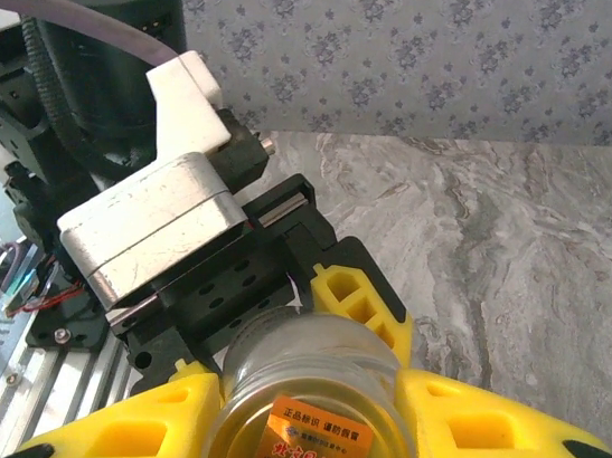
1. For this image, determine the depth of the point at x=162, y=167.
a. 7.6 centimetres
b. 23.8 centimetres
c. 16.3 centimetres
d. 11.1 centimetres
d. 11.1 centimetres
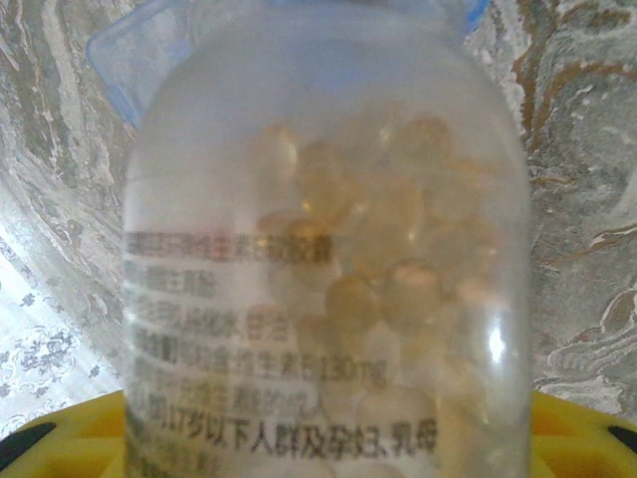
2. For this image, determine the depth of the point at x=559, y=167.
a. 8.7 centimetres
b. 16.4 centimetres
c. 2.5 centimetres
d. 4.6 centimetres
a. 8.7 centimetres
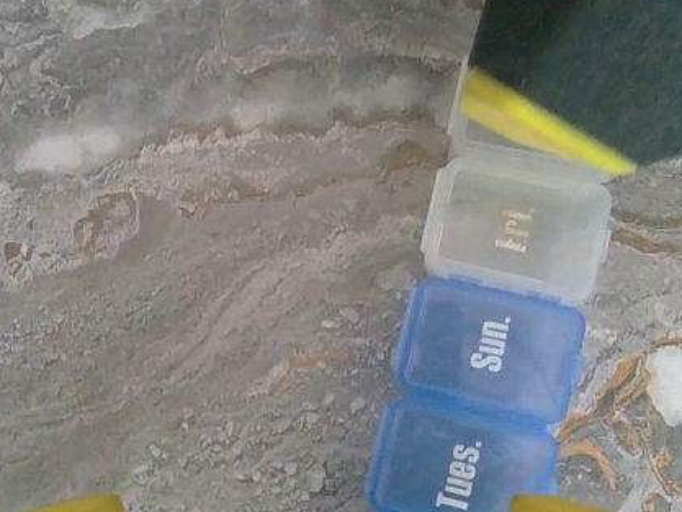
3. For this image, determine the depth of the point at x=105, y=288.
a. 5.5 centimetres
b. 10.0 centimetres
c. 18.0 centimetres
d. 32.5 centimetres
c. 18.0 centimetres
